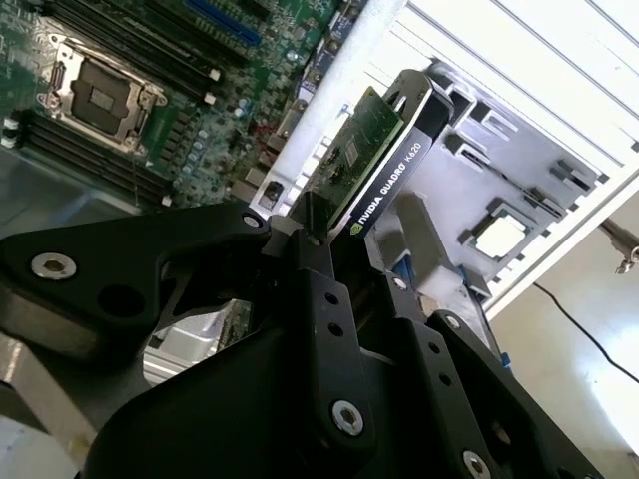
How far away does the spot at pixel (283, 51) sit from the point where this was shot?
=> about 332 mm
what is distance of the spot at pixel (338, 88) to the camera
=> about 206 mm
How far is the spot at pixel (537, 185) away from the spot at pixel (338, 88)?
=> about 301 mm
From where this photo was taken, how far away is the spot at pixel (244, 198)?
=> about 373 mm
